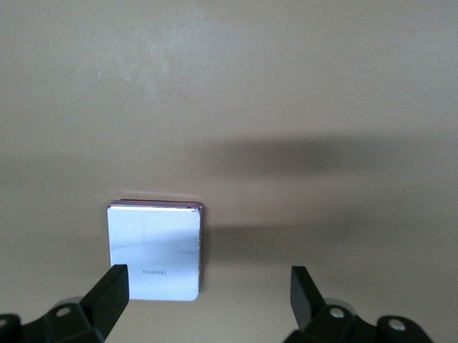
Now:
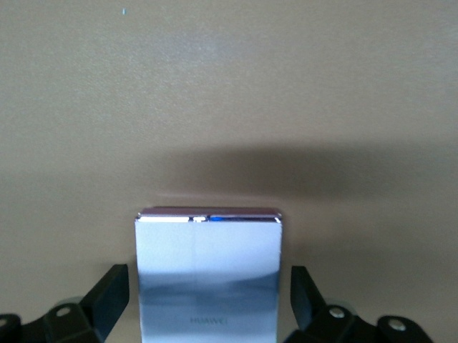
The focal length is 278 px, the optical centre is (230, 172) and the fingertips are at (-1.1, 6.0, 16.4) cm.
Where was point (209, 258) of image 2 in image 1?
[153, 233]
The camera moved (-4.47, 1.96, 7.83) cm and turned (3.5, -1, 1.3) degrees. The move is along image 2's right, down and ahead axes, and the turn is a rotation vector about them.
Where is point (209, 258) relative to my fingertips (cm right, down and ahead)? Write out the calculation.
In image 1: (153, 233)
Lens distortion: small
With the camera's turn undone = (153, 233) rotated by (-3.5, 1, -1.3) degrees = (159, 252)
Parallax in x = 159 - 209 = -50 px
Pixels from centre = 159 - 230 = -71 px
Depth = (focal length * move right - pixels from centre * move ahead) / parallax = (278 * (-4.47) - (-71) * 7.83) / (-50) = (-1242.66 - (-555.93)) / (-50) = -686.73 / (-50) = 13.7 cm
Right of the camera = (x - centre x) * depth / focal length = (209 - 230) * 13.7 / 278 = -1.0 cm
Down from the camera = (y - centre y) * depth / focal length = (258 - 172) * 13.7 / 278 = 4.2 cm
From the fingertips = (right, down, depth) - fingertips = (-1.0, 4.2, 13.7) - (-1.1, 6.0, 16.4) = (0.1, -1.8, -2.7) cm
Between the fingers? no
